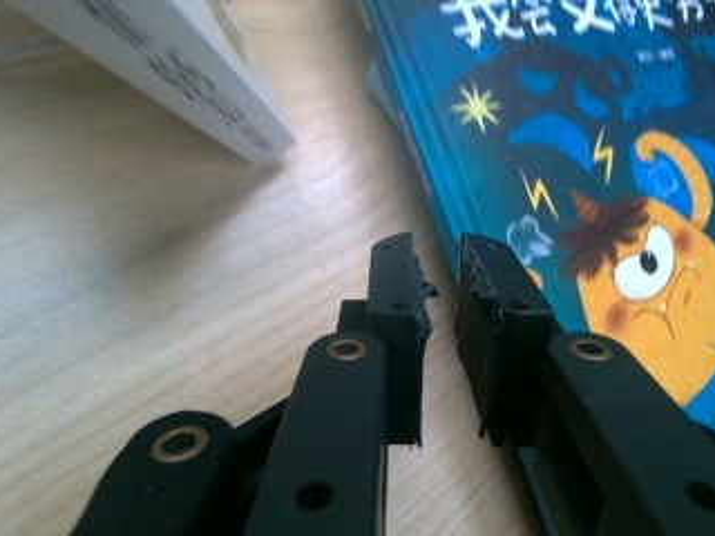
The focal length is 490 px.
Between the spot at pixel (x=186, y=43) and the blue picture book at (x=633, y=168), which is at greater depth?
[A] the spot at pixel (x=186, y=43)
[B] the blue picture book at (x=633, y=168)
[B] the blue picture book at (x=633, y=168)
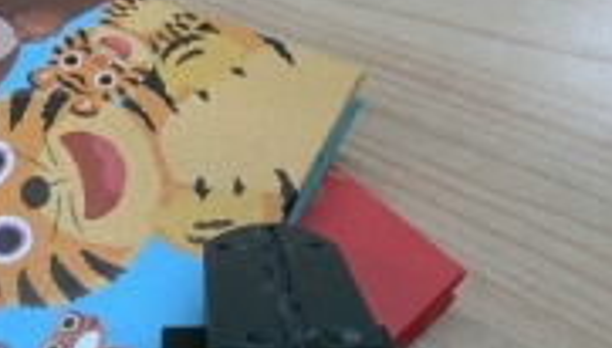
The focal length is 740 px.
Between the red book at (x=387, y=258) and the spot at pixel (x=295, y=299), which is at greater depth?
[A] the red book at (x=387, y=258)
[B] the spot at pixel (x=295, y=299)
[A] the red book at (x=387, y=258)
